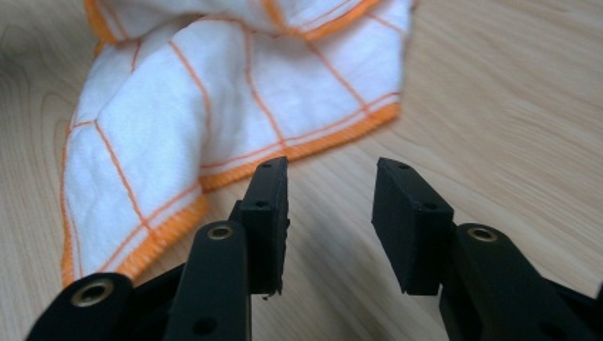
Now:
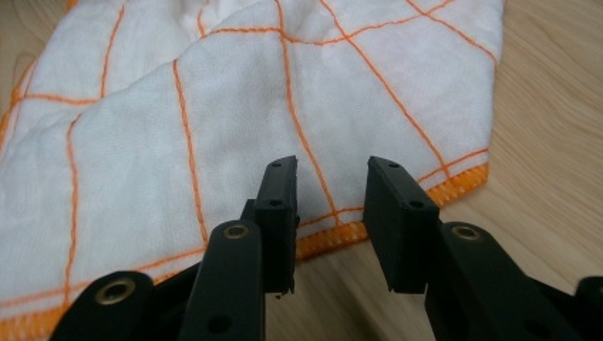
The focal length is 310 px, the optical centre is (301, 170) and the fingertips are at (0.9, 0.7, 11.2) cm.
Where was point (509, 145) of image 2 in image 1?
[461, 138]
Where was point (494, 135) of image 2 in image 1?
[446, 128]
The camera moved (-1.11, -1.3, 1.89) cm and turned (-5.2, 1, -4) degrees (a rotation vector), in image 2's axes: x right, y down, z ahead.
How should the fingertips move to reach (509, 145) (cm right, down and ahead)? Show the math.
Match in image 1: (461, 138)
Lens distortion: small
Without the rotation = (461, 138) rotated by (5.2, -1, 4) degrees = (459, 121)
Disparity in x = 459 − 509 = -50 px
Pixels from centre = 459 − 301 = 158 px
Depth = (focal length × move right − pixels from centre × move ahead) ÷ disparity = (310 × (-1.11) − 158 × 1.89) ÷ (-50) = (-344.1 − 298.62) ÷ (-50) = -642.72 ÷ (-50) = 12.9 cm
Right of the camera = (x − centre x) × depth ÷ focal length = (509 − 301) × 12.9 ÷ 310 = 8.7 cm
Down from the camera = (y − centre y) × depth ÷ focal length = (145 − 170) × 12.9 ÷ 310 = -1.0 cm
Offset = (right, down, depth) − fingertips = (8.7, -1.0, 12.9) − (0.9, 0.7, 11.2) = (7.8, -1.7, 1.7) cm
Between the fingers? no
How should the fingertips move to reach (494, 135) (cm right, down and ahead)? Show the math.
Match in image 1: (446, 128)
Lens distortion: small
Without the rotation = (446, 128) rotated by (5.2, -1, 4) degrees = (445, 110)
Disparity in x = 445 − 494 = -49 px
Pixels from centre = 445 − 301 = 144 px
Depth = (focal length × move right − pixels from centre × move ahead) ÷ disparity = (310 × (-1.11) − 144 × 1.89) ÷ (-49) = (-344.1 − 272.16) ÷ (-49) = -616.26 ÷ (-49) = 12.6 cm
Right of the camera = (x − centre x) × depth ÷ focal length = (494 − 301) × 12.6 ÷ 310 = 7.8 cm
Down from the camera = (y − centre y) × depth ÷ focal length = (135 − 170) × 12.6 ÷ 310 = -1.4 cm
Offset = (right, down, depth) − fingertips = (7.8, -1.4, 12.6) − (0.9, 0.7, 11.2) = (6.9, -2.1, 1.4) cm
Between the fingers? no
